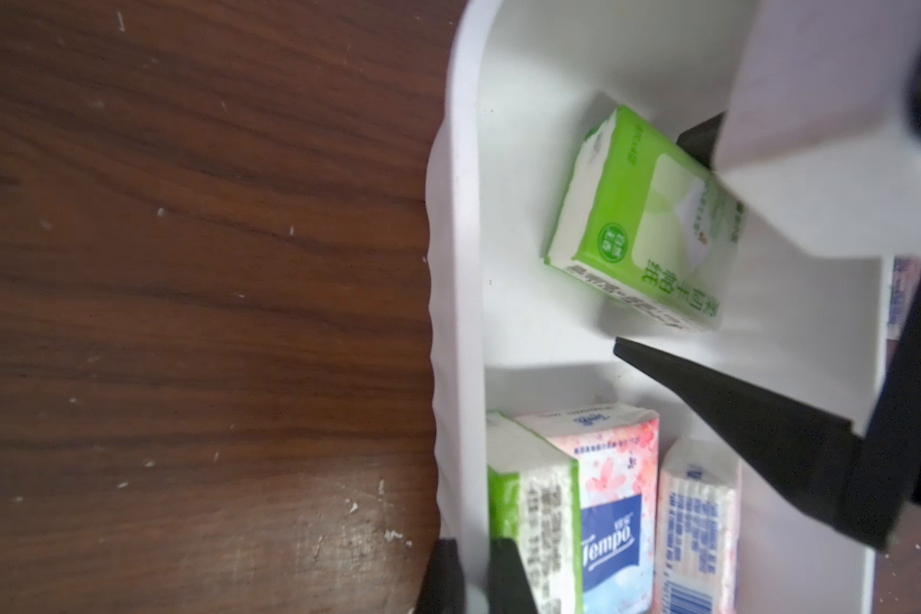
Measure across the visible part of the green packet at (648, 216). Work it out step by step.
Physical size ≈ 6.8 cm
Edge pixels: (571, 177), (732, 259)
Size in the image = sqrt((732 - 571)^2 + (259 - 177)^2) = 181 px
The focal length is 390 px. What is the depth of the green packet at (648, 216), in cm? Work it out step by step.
Distance = focal length * physical size / size in the image = 390 * 6.8 / 181 = 14.7 cm
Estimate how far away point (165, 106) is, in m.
0.11
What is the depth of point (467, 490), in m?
0.08
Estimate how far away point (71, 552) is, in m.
0.10
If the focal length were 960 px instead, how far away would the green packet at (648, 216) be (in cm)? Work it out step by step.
Distance = focal length * physical size / size in the image = 960 * 6.8 / 181 = 36.1 cm
